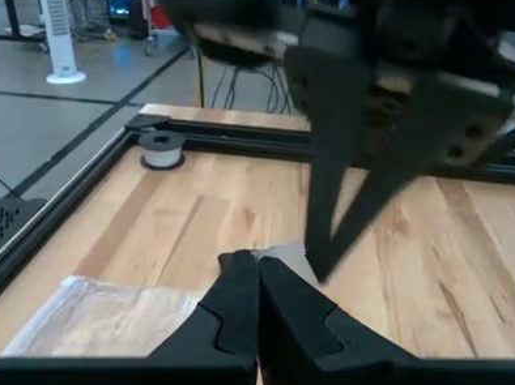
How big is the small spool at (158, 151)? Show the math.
Physical size ≈ 5.3 cm
Edges: (144, 151), (181, 151)
Size in the image = 181 − 144 = 37 px
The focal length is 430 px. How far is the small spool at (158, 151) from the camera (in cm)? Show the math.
Distance = focal length × physical size / size in the image = 430 × 5.3 / 37 = 61.6 cm
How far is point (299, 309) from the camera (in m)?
0.07
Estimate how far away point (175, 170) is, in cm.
61.7
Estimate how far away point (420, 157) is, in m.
0.14
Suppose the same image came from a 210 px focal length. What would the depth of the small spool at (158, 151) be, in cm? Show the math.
Distance = focal length × physical size / size in the image = 210 × 5.3 / 37 = 30.1 cm
